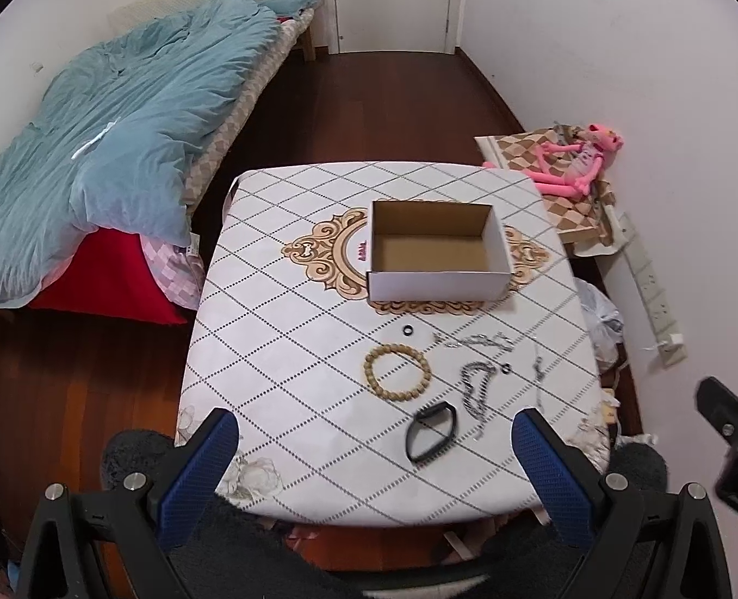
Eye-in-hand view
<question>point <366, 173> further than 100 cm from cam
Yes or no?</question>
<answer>no</answer>
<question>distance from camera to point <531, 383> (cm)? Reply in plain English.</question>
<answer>The estimated depth of point <531, 383> from the camera is 38.1 cm.</answer>
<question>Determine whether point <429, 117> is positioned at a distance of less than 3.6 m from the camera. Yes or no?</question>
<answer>yes</answer>
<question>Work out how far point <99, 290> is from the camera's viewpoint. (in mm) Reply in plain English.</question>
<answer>Seen from the camera, point <99, 290> lies at a depth of 633 mm.</answer>
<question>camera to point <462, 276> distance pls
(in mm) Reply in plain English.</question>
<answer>The camera sees point <462, 276> at a depth of 386 mm.</answer>
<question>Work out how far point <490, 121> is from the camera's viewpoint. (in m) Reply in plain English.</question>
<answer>The depth of point <490, 121> is 1.480 m.</answer>
